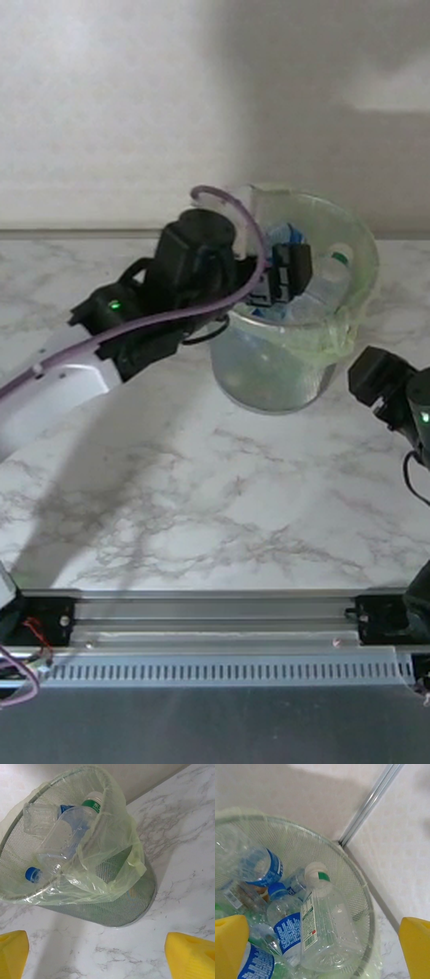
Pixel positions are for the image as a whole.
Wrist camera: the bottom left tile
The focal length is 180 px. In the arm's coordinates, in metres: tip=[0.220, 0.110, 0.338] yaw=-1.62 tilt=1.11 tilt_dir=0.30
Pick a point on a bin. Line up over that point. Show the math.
Bin: pixel (100, 907)
Going straight down, the gripper lands at: (197, 973)
Offset right in the picture: about -0.106 m
Offset up in the picture: about 0.097 m
Picture right, in the arm's axes = (cos(yaw), sin(yaw)) = (cos(-1.62), sin(-1.62)) = (-0.049, -0.999)
Picture up, in the arm's axes = (-sin(yaw), cos(yaw)) = (0.999, -0.049)
Move = offset right * picture right + offset up * picture up = -0.106 * (-0.049, -0.999) + 0.097 * (0.999, -0.049) = (0.102, 0.101) m
Target = tip + move = (0.220, 0.110) + (0.102, 0.101) = (0.322, 0.211) m
Length of the move = sqrt(0.102^2 + 0.101^2) = 0.144 m
Already lined up (within 0.02 m)? 0.144 >= 0.02, so no
